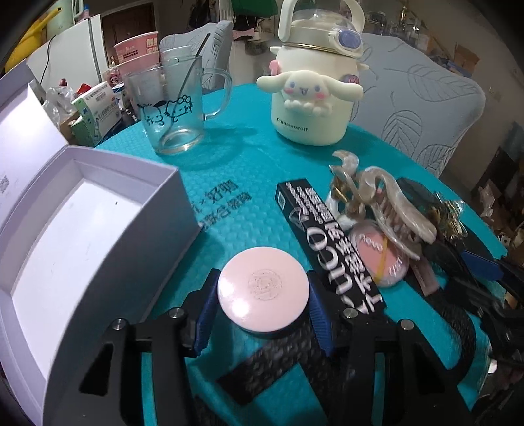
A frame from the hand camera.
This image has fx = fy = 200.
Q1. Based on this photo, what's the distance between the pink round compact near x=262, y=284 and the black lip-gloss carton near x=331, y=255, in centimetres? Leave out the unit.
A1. 4.6

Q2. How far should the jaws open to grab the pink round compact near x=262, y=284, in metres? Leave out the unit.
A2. 0.048

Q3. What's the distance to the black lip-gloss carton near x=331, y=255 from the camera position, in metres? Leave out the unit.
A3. 0.116

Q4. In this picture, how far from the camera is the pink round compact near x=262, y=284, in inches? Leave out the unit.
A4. 4.0

